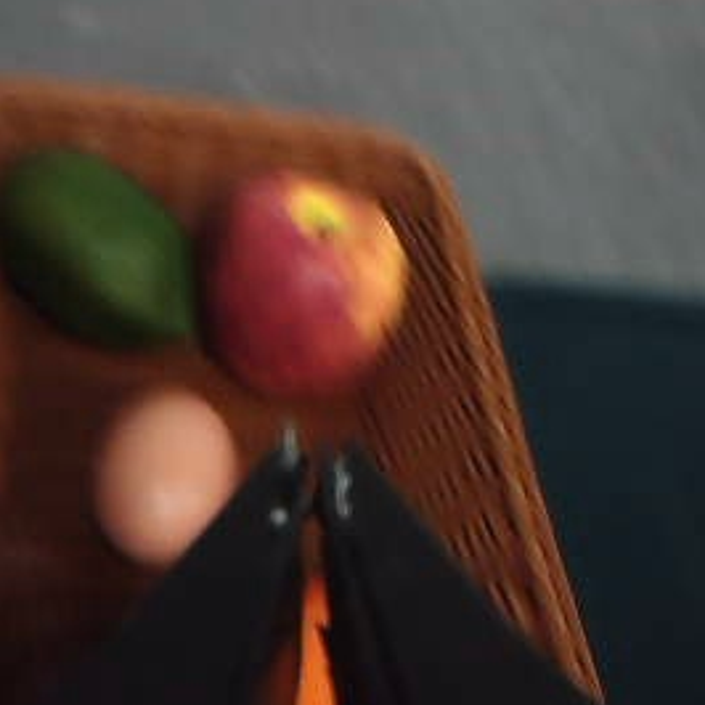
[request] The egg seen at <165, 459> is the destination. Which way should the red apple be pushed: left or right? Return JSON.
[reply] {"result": "left"}
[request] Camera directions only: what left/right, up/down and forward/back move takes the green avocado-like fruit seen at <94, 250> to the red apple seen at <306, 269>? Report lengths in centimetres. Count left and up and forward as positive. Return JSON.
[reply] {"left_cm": -7.1, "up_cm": -0.6, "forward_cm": -0.3}
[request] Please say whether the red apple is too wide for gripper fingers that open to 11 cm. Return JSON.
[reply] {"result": false}
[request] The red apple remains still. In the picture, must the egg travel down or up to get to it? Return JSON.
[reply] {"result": "up"}
